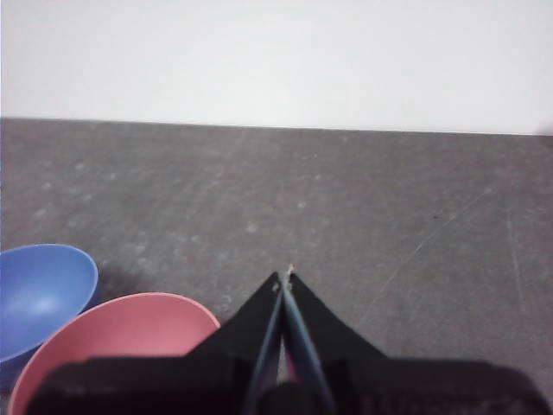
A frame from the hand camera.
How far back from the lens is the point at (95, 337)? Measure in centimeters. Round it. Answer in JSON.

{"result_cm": 33}

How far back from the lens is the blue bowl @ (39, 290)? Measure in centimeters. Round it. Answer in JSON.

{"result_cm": 41}

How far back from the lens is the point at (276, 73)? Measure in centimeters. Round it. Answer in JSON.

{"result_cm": 75}

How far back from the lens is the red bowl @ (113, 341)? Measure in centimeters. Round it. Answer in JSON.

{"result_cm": 34}

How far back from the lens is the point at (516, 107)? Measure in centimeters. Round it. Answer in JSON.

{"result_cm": 72}

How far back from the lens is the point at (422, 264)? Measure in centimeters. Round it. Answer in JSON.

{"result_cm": 46}

